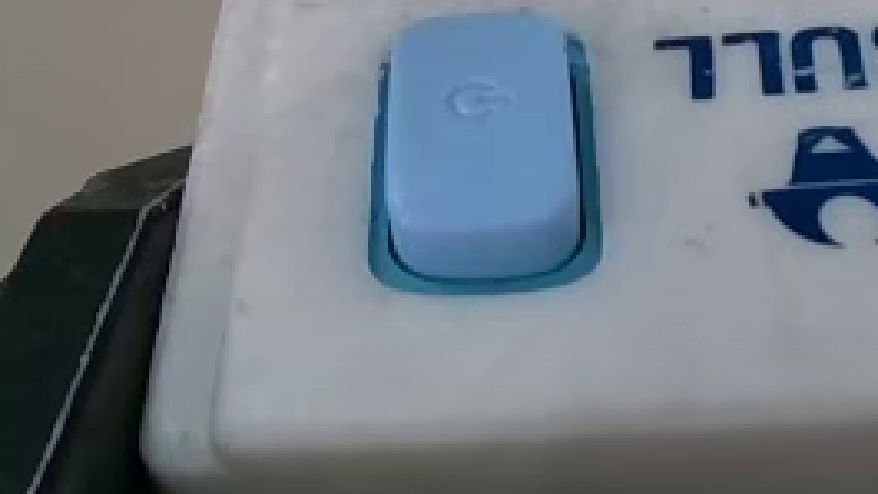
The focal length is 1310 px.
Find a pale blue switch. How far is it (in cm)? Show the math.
Pixel: (485, 190)
Endpoints: (385, 147), (578, 147)
Apparent span = 578 - 385 = 193 px
Physical span ~ 1.0 cm
Depth = focal length * physical span / apparent span = 1310 * 1.0 / 193 = 6.8 cm
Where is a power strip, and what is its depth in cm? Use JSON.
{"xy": [674, 306], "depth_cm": 6.6}
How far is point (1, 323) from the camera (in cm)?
6.6
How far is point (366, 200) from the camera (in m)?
0.07
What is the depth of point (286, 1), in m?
0.08
